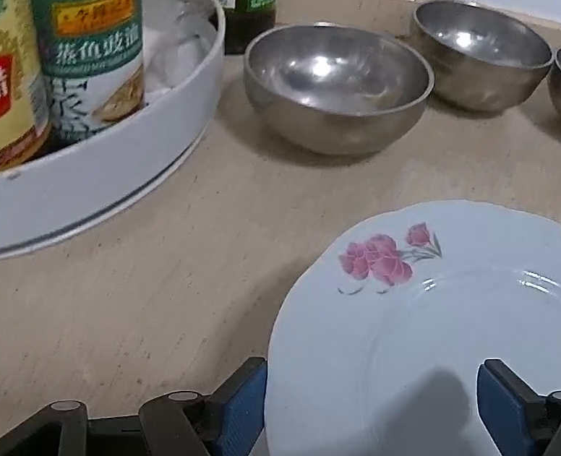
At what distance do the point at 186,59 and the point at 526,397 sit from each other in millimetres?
313

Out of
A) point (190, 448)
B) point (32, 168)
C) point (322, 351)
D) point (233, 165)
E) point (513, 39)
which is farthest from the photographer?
point (513, 39)

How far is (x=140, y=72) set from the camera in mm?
276

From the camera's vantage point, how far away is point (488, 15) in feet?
1.29

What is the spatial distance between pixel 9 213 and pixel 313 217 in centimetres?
16.0

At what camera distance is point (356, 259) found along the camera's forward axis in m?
0.18

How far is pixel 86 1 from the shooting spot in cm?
22.1

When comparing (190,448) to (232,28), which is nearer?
(190,448)

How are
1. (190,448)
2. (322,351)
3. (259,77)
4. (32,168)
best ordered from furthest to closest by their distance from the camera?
(259,77) → (32,168) → (322,351) → (190,448)

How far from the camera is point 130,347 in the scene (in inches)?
9.08

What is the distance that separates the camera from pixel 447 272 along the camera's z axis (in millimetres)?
182

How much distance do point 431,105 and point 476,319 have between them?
0.825 ft

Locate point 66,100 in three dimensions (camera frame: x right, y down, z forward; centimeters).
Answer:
(-11.2, -6.4, 25.7)

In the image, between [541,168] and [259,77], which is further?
[541,168]

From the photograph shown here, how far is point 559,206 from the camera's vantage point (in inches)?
12.43

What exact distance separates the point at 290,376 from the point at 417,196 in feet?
0.64

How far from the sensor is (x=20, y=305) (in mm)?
241

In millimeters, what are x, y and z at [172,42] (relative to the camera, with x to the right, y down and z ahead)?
(-76, -123, 343)

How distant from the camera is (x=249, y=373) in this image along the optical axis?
0.13 m

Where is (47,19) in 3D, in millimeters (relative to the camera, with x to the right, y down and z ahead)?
(-112, -96, 223)

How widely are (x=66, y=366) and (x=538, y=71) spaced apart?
33.8 cm

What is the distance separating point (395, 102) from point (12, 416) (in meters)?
0.27

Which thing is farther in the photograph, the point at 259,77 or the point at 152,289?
the point at 259,77
